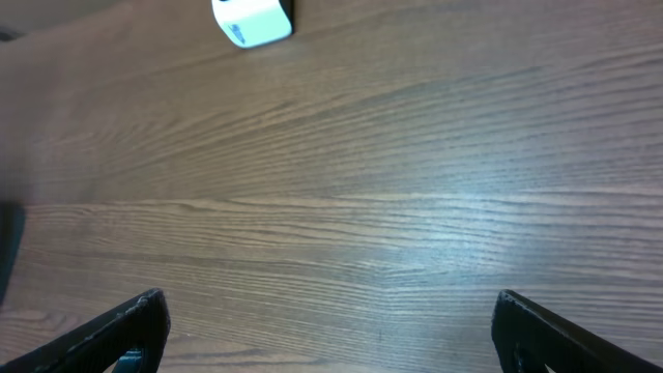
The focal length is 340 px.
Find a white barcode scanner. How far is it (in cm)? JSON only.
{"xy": [254, 21], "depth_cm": 42.1}
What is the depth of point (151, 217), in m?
0.457
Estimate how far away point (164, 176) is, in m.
0.467
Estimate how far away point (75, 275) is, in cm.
48.6
